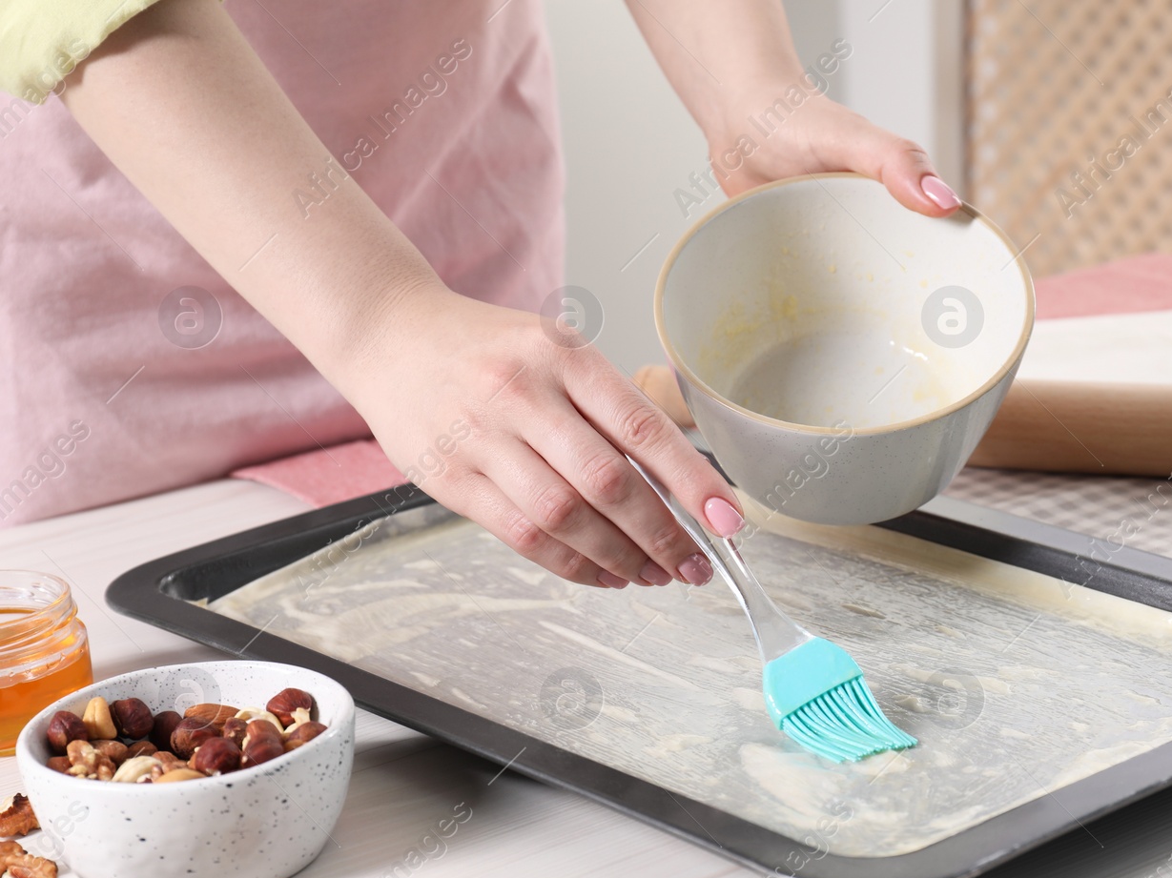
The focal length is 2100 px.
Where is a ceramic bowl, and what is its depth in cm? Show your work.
Pixel: (843, 342)
Endpoints: (656, 317), (1017, 366)
Span in the image = √((1017 − 656)² + (366 − 317)²) = 364 px
True span ≈ 13.3 cm
Depth = focal length × true span ÷ span in the image = 2100 × 13.3 ÷ 364 = 76.7 cm
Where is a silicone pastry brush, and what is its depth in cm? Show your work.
Pixel: (797, 663)
Endpoints: (632, 460), (870, 754)
Span in the image = √((870 − 632)² + (754 − 460)²) = 378 px
True span ≈ 12.1 cm
Depth = focal length × true span ÷ span in the image = 2100 × 12.1 ÷ 378 = 67.2 cm
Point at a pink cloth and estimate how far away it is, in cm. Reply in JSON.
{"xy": [1159, 285], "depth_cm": 111.7}
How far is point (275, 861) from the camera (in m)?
0.60
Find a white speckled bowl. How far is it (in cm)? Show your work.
Pixel: (202, 810)
Endpoints: (43, 831), (355, 755)
Span in the image = √((355 − 43)² + (831 − 755)²) = 321 px
True span ≈ 9.1 cm
Depth = focal length × true span ÷ span in the image = 2100 × 9.1 ÷ 321 = 59.5 cm
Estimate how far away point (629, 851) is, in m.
0.62
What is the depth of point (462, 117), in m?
0.99
